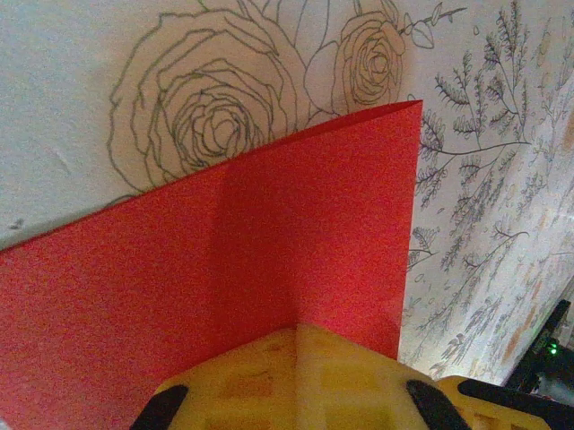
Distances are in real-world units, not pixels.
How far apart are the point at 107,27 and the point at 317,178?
45 millimetres

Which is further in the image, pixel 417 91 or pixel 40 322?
pixel 417 91

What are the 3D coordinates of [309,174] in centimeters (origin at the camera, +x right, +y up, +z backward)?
(0.4, 0.9, -7.4)

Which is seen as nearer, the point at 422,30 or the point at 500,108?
the point at 422,30

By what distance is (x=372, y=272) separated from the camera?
0.10 m

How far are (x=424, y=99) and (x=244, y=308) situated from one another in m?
0.08

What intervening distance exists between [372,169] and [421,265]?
0.07 meters

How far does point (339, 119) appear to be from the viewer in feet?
0.26

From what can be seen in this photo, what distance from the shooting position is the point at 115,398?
6.3cm

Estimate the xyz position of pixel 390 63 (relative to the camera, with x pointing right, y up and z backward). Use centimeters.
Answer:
(2.5, 3.8, -8.6)

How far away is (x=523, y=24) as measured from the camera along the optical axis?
0.428 ft

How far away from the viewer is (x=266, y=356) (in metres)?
0.07

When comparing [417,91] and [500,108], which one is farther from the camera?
[500,108]

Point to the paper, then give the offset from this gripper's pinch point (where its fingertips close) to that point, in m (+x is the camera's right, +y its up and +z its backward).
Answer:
[270,243], offset (-0.006, 0.029, 0.020)

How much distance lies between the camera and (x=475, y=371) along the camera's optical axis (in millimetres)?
254

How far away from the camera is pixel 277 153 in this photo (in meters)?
0.07

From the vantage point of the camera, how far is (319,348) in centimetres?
7.8

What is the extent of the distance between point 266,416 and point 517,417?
4.04 inches
